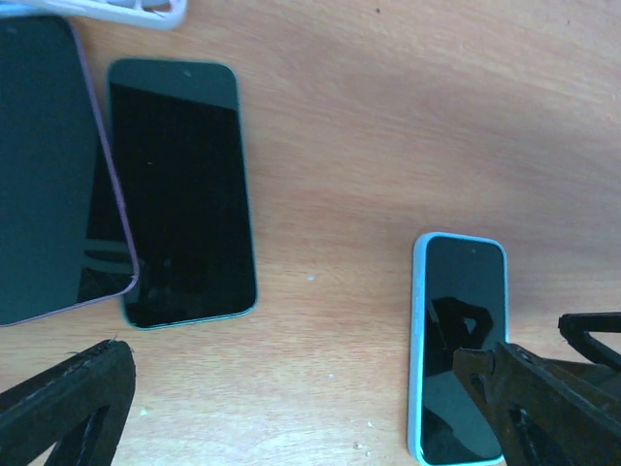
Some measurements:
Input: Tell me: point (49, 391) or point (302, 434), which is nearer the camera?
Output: Looking at point (49, 391) and point (302, 434), the camera sits closer to point (49, 391).
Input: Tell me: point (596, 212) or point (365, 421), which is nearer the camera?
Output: Looking at point (596, 212) and point (365, 421), the camera sits closer to point (365, 421).
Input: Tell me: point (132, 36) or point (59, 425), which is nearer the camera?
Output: Looking at point (132, 36) and point (59, 425), the camera sits closer to point (59, 425).
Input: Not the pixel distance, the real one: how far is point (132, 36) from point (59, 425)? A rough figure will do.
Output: In the real scene, point (132, 36) and point (59, 425) are separated by 8 inches, point to point.
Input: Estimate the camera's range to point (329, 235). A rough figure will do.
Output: Looking through the camera, point (329, 235) is about 10 inches away.
